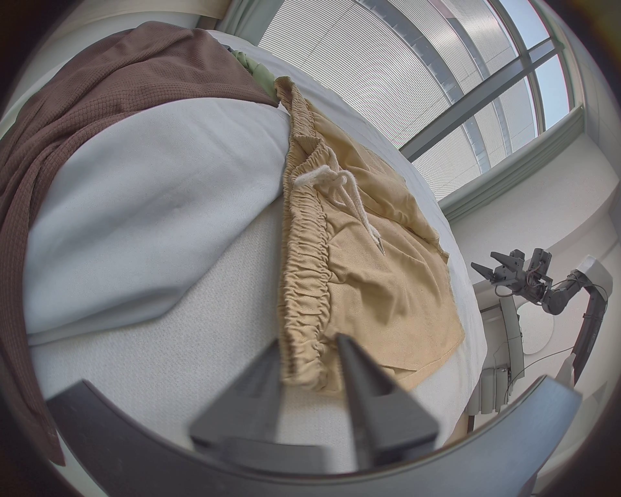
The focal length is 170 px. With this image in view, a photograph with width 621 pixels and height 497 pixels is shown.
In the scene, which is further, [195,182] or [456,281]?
[456,281]

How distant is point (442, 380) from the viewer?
0.571ft

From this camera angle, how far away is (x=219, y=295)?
80 millimetres

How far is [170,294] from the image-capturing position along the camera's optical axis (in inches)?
2.42

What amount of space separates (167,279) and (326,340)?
82 millimetres

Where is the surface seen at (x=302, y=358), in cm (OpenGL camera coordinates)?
(-0.4, -4.9, -6.7)

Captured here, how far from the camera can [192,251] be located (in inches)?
2.83

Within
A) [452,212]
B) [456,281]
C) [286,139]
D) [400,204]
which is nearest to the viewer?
[286,139]

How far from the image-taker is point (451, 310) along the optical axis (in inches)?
10.91

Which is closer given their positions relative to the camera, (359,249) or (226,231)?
(226,231)

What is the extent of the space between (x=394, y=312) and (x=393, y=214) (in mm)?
154

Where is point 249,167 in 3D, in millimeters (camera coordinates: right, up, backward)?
(-42, 57, -104)

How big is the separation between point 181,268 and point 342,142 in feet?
0.647

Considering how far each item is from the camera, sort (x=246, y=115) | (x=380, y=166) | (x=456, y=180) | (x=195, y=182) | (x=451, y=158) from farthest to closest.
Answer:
(x=456, y=180) → (x=451, y=158) → (x=380, y=166) → (x=246, y=115) → (x=195, y=182)

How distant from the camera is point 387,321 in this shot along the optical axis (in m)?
0.139

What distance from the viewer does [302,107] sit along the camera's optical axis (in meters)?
0.159

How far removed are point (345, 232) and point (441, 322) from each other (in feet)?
0.858

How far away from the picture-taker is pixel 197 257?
0.073 meters

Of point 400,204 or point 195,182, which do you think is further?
point 400,204

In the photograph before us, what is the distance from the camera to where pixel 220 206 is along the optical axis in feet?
0.283

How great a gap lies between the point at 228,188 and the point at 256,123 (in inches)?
2.76

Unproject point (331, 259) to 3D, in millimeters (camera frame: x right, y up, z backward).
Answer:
(14, -7, -110)

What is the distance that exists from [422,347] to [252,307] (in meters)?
0.206
